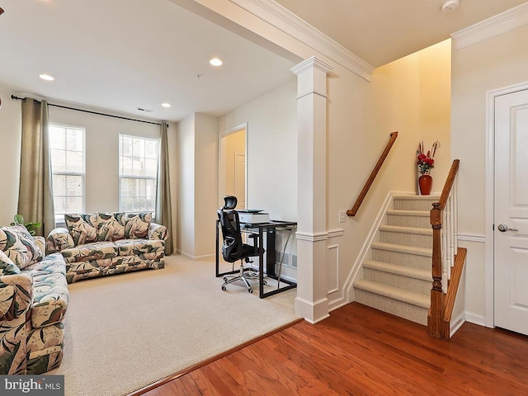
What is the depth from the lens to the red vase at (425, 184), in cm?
369.3
